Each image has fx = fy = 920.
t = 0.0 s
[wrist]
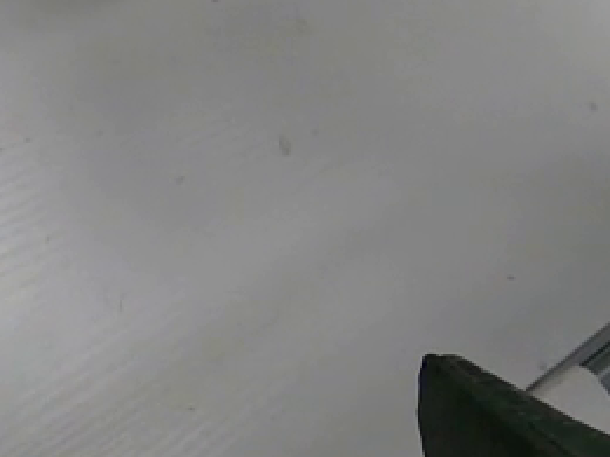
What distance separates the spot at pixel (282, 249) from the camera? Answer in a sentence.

From the lens, the spot at pixel (282, 249) is about 31 centimetres away.

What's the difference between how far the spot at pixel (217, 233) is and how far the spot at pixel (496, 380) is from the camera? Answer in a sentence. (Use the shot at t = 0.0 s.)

The depth of the spot at pixel (217, 233) exceeds that of the spot at pixel (496, 380) by 17 centimetres.

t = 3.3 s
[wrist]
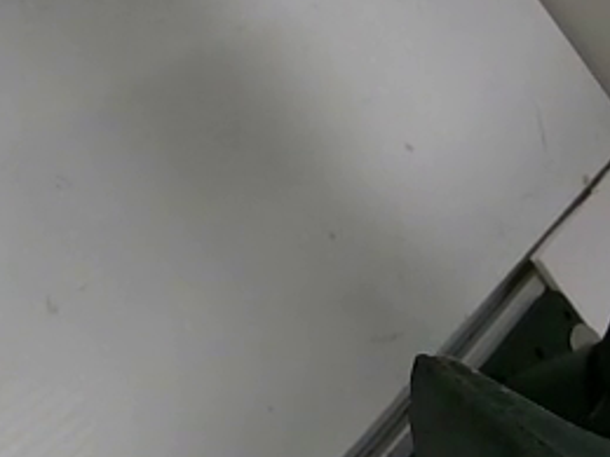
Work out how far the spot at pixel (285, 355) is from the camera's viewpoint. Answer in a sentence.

In camera coordinates, the spot at pixel (285, 355) has a depth of 37 centimetres.

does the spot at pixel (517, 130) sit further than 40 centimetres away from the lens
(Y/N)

Y.

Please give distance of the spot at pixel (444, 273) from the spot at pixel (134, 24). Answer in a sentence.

In the real scene, the spot at pixel (444, 273) and the spot at pixel (134, 24) are separated by 19 centimetres, point to point.

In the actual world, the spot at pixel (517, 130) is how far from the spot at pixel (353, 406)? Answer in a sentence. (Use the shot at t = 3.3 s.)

Going straight from the spot at pixel (517, 130) to the spot at pixel (353, 406) covers 24 centimetres.

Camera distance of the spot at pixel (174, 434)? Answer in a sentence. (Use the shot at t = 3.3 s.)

The spot at pixel (174, 434) has a depth from the camera of 32 centimetres.

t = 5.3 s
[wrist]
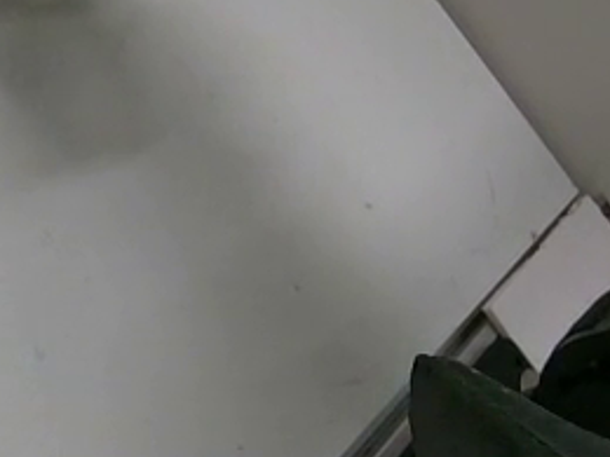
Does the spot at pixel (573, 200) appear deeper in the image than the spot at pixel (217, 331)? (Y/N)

Y.

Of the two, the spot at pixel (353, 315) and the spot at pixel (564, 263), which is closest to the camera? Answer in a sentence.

For the spot at pixel (353, 315) versus the spot at pixel (564, 263), closer to the camera is the spot at pixel (353, 315).

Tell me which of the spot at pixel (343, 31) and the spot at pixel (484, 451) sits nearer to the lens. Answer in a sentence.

In the depth comparison of the spot at pixel (343, 31) and the spot at pixel (484, 451), the closer one is the spot at pixel (484, 451).

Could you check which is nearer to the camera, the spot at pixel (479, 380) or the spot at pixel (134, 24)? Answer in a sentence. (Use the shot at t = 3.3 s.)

Of the spot at pixel (479, 380) and the spot at pixel (134, 24), the lower depth value goes to the spot at pixel (479, 380).

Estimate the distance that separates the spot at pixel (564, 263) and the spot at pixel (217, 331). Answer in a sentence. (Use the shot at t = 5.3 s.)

Measured point to point, the spot at pixel (564, 263) and the spot at pixel (217, 331) are 30 centimetres apart.

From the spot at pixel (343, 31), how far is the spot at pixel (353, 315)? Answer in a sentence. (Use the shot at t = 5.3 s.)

Between the spot at pixel (343, 31) and the spot at pixel (353, 315), the distance is 21 centimetres.

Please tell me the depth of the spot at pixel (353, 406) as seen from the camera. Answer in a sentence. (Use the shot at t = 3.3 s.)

The spot at pixel (353, 406) is at a depth of 39 centimetres.

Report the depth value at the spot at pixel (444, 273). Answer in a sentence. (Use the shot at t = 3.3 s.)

The spot at pixel (444, 273) is at a depth of 46 centimetres.

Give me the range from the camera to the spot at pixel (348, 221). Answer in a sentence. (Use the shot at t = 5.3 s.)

The camera sees the spot at pixel (348, 221) at a depth of 50 centimetres.

